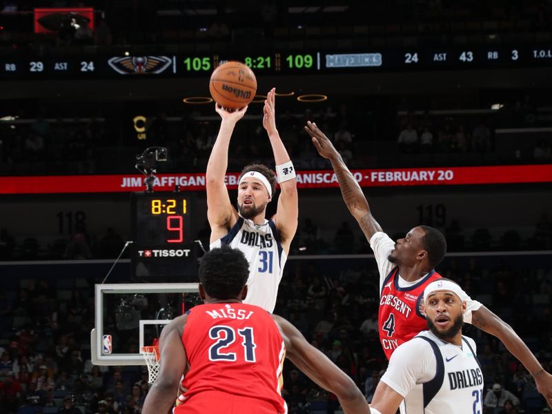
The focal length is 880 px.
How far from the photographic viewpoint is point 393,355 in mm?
4645

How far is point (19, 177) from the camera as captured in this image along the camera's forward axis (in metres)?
19.3

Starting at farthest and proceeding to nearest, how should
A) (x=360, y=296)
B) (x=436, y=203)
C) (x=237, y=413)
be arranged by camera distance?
1. (x=436, y=203)
2. (x=360, y=296)
3. (x=237, y=413)

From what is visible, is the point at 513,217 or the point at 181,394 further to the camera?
the point at 513,217

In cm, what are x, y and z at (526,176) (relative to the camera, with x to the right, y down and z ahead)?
(548, -66, 1923)

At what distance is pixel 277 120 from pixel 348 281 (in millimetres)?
4490

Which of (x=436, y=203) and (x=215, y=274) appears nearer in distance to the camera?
(x=215, y=274)

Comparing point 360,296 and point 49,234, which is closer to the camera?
point 360,296

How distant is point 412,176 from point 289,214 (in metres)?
13.6

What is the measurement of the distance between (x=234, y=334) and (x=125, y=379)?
12.5 metres

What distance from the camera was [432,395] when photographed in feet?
15.1

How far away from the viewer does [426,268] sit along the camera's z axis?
5.94 m

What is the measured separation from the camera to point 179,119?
22109mm

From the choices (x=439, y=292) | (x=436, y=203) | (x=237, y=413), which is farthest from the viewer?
(x=436, y=203)

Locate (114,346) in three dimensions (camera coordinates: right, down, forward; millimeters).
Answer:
(-1954, 1686, 10656)

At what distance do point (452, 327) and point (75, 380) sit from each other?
477 inches

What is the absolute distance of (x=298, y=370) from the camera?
15.8 metres

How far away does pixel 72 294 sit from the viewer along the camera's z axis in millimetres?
19594

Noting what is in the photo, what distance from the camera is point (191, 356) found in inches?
143

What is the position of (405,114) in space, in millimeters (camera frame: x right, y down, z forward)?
(3251, -2332, 22078)

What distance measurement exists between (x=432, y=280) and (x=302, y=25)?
1793 centimetres

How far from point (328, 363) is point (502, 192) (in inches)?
788

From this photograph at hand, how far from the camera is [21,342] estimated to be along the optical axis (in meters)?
17.2
